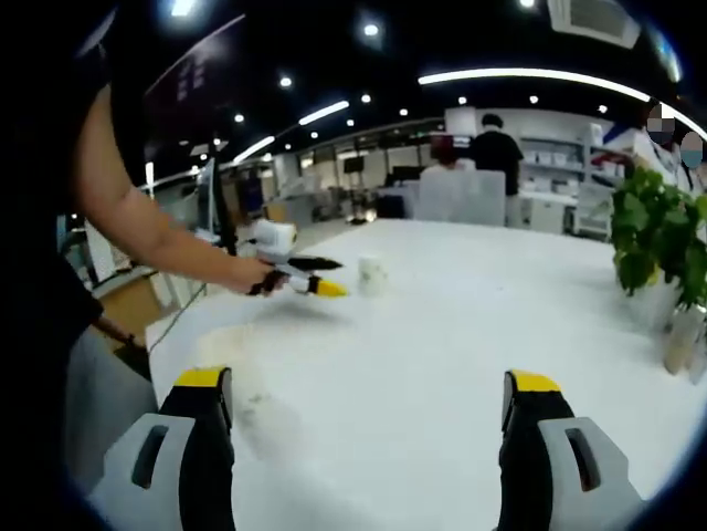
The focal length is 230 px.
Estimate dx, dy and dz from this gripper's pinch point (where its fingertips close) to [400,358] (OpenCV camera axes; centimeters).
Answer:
(3.9, 7.1, 18.3)

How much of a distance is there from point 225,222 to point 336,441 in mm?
797

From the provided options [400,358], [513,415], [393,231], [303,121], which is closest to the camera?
[513,415]

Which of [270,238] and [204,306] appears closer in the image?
[270,238]

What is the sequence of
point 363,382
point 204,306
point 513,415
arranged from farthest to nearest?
1. point 204,306
2. point 363,382
3. point 513,415

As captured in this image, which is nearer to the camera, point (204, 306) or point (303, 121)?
point (204, 306)

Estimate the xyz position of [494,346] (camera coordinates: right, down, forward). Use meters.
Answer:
(0.192, 0.115, 0.295)

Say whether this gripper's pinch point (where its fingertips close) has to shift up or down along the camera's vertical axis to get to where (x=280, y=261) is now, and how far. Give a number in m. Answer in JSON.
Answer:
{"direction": "up", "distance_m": 0.069}

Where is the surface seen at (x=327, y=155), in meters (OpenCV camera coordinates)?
(-0.960, -2.943, 5.506)

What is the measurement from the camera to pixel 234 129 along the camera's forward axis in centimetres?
387.9

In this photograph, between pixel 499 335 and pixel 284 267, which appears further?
pixel 284 267

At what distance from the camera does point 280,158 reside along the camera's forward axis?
5.468m

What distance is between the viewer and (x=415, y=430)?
0.201 meters

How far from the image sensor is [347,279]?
587mm

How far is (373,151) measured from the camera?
541.1cm

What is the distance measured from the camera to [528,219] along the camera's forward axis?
214.9 centimetres

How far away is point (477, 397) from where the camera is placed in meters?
0.223

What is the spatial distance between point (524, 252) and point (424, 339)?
1.679 ft

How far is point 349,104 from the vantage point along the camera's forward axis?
3.905 m

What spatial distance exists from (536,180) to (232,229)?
5.059 metres

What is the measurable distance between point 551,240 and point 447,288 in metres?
0.600

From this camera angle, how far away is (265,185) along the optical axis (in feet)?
17.654

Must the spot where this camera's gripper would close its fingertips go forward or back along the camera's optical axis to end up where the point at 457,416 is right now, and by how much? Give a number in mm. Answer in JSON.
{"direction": "forward", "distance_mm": 79}

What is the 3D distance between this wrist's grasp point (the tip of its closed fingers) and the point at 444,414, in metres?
0.157

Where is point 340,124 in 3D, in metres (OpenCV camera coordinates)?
(-0.619, -3.757, 5.231)

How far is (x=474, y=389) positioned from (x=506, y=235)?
29.99 inches

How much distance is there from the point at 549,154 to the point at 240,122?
629.5 cm
